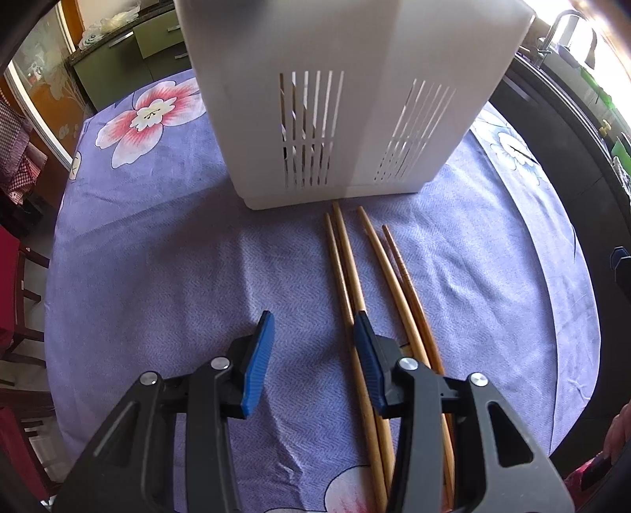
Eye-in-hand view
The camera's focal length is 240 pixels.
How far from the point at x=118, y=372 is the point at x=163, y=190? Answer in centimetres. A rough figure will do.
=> Approximately 14 centimetres
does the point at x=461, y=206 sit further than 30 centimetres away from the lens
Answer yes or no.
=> No
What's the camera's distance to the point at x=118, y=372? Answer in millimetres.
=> Approximately 109 millimetres
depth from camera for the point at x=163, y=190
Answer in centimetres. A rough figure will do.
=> Approximately 16 centimetres
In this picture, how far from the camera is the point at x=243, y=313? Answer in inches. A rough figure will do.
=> Approximately 5 inches
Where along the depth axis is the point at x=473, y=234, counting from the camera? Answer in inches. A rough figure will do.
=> Approximately 6 inches
